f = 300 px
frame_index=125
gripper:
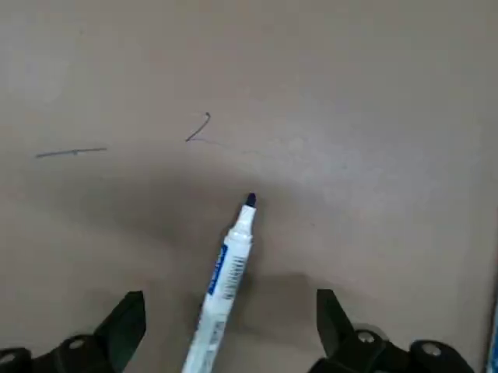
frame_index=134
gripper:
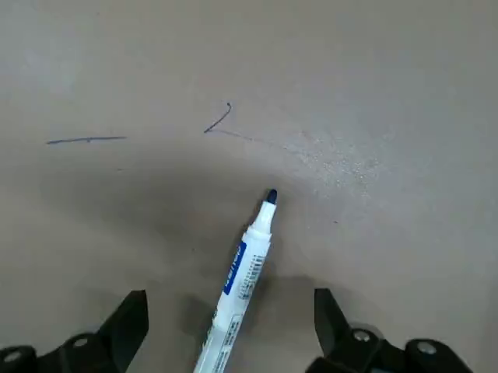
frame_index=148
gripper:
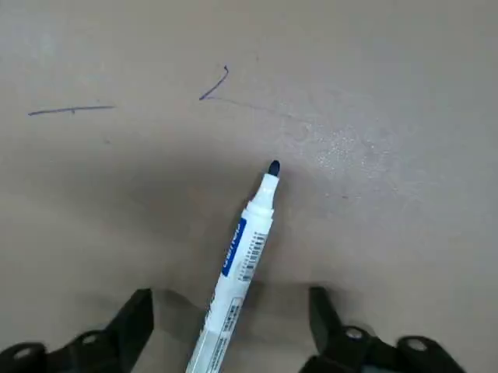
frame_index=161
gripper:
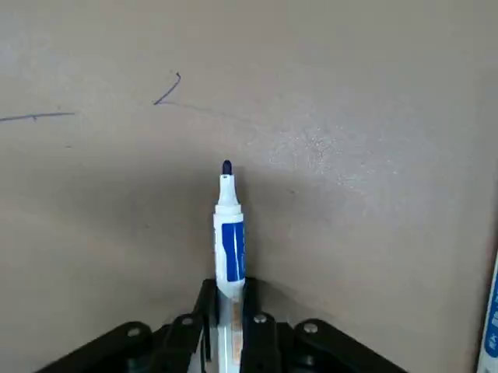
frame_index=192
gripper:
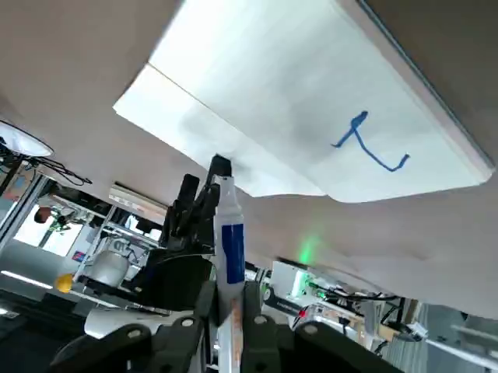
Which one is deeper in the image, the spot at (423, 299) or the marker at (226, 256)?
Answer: The spot at (423, 299)
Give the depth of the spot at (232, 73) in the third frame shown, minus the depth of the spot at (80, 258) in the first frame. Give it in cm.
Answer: -2.8 centimetres
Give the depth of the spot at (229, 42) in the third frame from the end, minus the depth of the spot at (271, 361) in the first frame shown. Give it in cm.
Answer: -2.4 centimetres
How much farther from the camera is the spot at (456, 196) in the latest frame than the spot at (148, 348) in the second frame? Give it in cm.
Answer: 7.7 centimetres
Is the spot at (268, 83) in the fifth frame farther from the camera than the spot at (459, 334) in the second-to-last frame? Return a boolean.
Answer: True
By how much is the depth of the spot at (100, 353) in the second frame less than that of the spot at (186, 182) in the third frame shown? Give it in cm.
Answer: 5.8 centimetres
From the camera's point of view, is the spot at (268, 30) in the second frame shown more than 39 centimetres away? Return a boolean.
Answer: False
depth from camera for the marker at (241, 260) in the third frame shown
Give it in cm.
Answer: 14.1 centimetres
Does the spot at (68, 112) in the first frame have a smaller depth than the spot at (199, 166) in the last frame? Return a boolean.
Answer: True
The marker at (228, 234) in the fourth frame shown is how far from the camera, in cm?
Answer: 13.7 centimetres
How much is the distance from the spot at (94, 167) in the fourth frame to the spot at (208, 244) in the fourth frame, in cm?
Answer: 7.3 centimetres
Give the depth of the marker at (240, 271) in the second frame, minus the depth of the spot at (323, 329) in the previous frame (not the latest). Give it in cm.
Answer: 5.4 centimetres
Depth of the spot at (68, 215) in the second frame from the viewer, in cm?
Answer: 16.8 centimetres
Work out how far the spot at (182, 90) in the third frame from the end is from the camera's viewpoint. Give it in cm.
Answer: 14.8 centimetres
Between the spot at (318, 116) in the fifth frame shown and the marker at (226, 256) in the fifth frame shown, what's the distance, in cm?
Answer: 11.5 centimetres
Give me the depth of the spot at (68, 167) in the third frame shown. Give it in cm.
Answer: 15.4 centimetres
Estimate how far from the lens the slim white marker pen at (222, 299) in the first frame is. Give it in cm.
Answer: 16.2 centimetres
